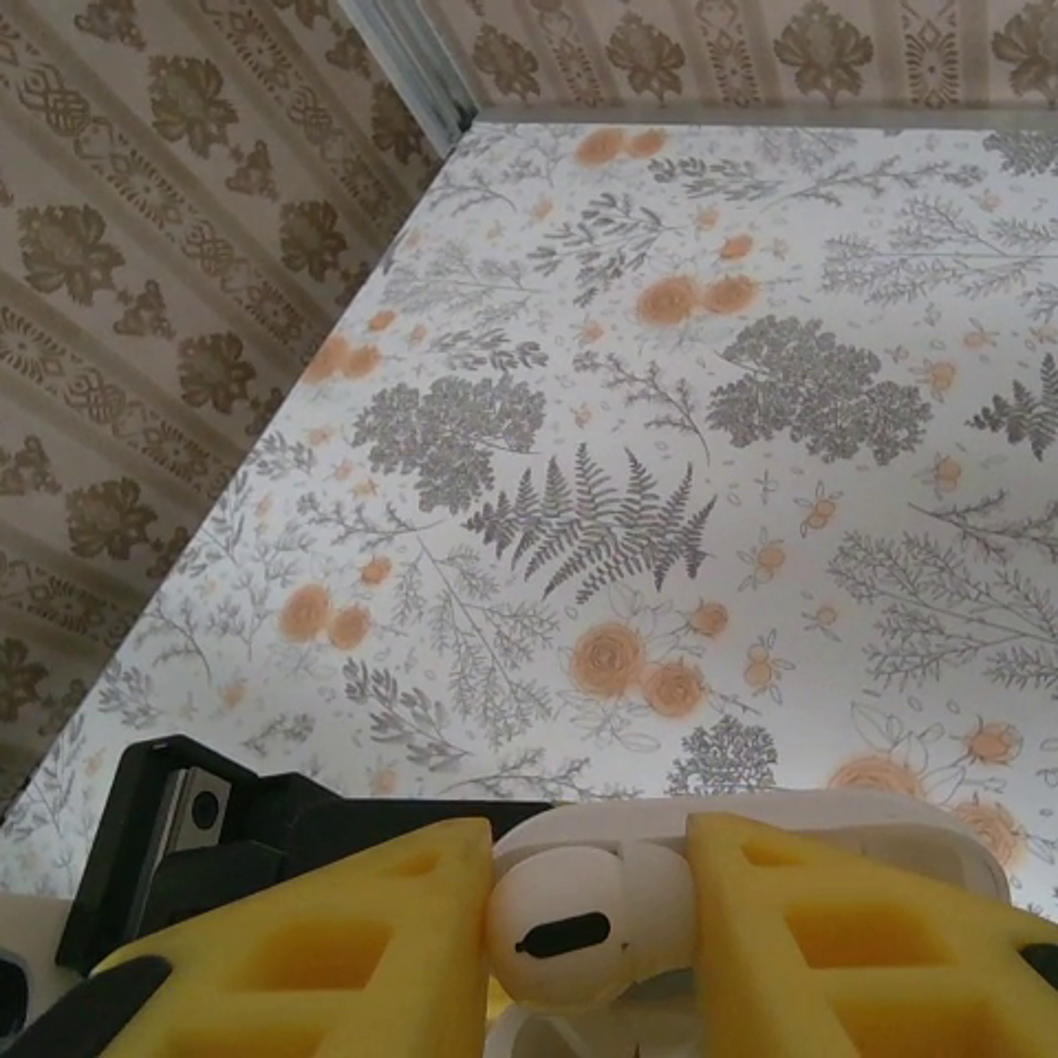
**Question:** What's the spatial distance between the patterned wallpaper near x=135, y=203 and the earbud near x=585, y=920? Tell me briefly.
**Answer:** Roughly 67.2 cm.

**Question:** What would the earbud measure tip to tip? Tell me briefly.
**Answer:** 2.0 cm, roughly.

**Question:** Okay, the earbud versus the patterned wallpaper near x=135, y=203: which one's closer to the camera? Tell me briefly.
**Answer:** The closer one is the earbud.

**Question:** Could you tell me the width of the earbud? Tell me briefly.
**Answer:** 1.4 cm or so.

